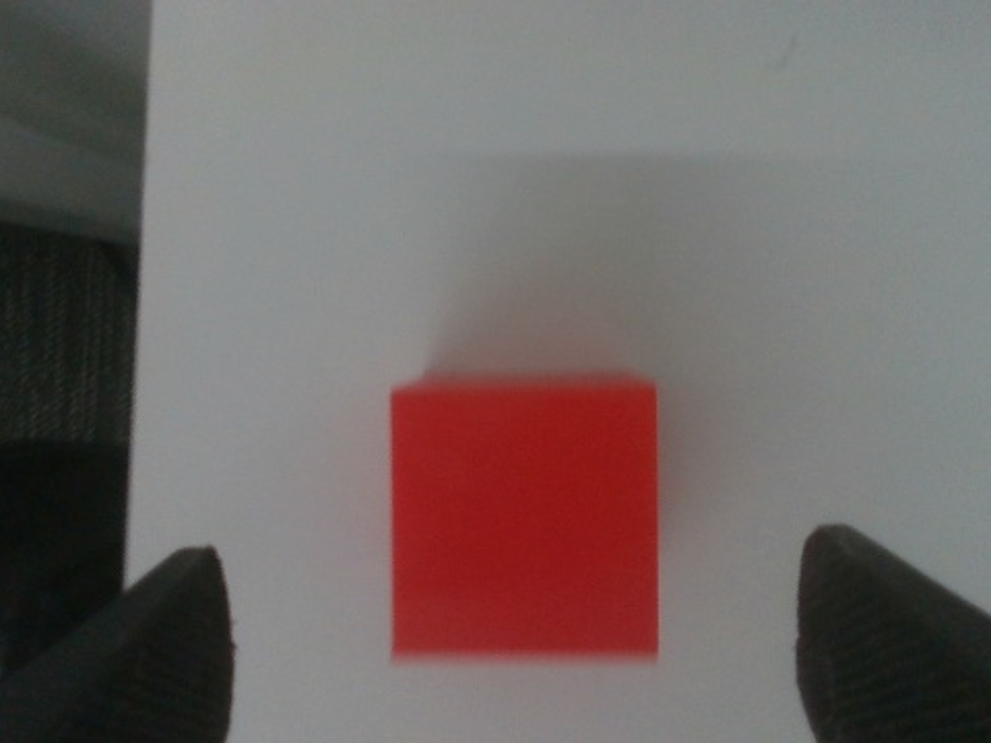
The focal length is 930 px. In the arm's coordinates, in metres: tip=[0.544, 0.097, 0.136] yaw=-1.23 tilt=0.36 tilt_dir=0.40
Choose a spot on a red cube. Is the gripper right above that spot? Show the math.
Red cube: at (525, 519)
Going straight down, the gripper lands at: (521, 539)
Error right in the image ≈ 0.000 m
Error up in the image ≈ 0.004 m
Image right, in the arm's axes = (cos(yaw), sin(yaw)) = (cos(-1.23), sin(-1.23)) = (0.334, -0.942)
Image up, in the arm's axes = (-sin(yaw), cos(yaw)) = (0.942, 0.334)
Move = error right × image right + error up × image up = 0.000 × (0.334, -0.942) + 0.004 × (0.942, 0.334) = (0.004, 0.001) m
Target = tip + move = (0.544, 0.097) + (0.004, 0.001) = (0.548, 0.098) m
Length of the move = √(0.004² + 0.001²) = 0.004 m
Lined up (within 0.02 m)? 0.004 < 0.02, so yes
